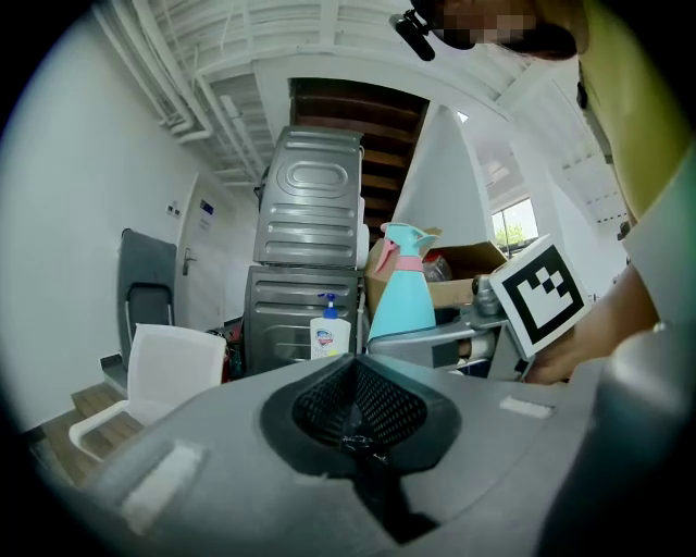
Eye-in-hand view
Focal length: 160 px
(1) depth check: the blue cap at pixel (331,312) vs the spot at (481,224), which is farther
Answer in a sentence.
Solution: The spot at (481,224) is the more distant one.
(2) camera distance: the spot at (263,139) less than the spot at (285,247)? Return a boolean.
Solution: False
(3) Give me the depth of the spot at (284,213). Tell me briefly.
Solution: Roughly 69.1 centimetres.
(4) What depth would a depth sensor at the camera report for the spot at (362,329)? Answer in a sentence.
Solution: It's about 73.6 centimetres away.
(5) Given the spot at (246,152) and the spot at (376,128), return the one closer to the camera. Answer in a sentence.
Solution: The spot at (376,128) is closer.
(6) Between the blue cap at pixel (331,312) and the spot at (285,247), how far is it? Answer in a sentence.
Solution: It's about 46.4 centimetres.
